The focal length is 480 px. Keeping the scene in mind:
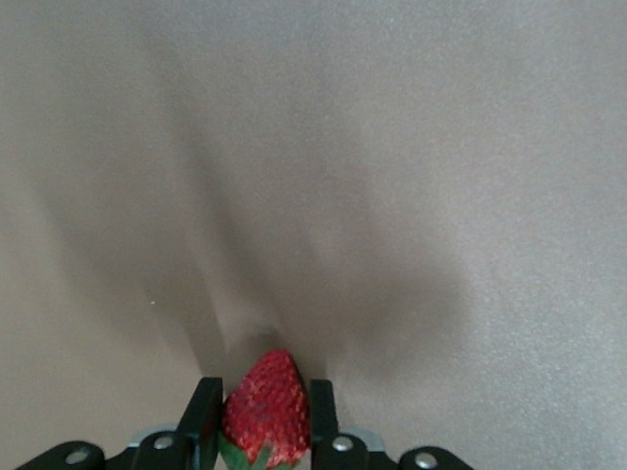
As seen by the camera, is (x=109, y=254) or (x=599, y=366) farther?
(x=109, y=254)

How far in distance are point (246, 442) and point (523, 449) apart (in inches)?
3.40

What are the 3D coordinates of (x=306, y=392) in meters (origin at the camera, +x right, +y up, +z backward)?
(-0.002, -0.052, -0.157)

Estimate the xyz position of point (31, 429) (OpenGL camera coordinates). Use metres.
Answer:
(-0.115, -0.080, -0.188)

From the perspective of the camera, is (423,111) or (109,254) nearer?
(423,111)

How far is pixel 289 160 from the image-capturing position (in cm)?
14.9

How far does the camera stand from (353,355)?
155 millimetres

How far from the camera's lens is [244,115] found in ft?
0.491

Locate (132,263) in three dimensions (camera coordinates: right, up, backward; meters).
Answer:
(-0.064, -0.010, -0.166)

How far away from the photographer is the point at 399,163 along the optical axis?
14.3cm

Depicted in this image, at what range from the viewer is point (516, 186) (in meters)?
0.138

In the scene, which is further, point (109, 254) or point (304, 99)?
point (109, 254)

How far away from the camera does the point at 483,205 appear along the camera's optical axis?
140 millimetres

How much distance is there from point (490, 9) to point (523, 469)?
13.7 cm

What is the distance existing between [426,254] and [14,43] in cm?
15.6

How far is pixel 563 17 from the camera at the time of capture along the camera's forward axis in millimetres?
129

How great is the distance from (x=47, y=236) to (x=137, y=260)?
0.123 ft

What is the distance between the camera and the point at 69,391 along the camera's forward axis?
0.593ft

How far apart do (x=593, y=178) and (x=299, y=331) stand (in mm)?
97

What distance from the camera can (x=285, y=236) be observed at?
0.153m
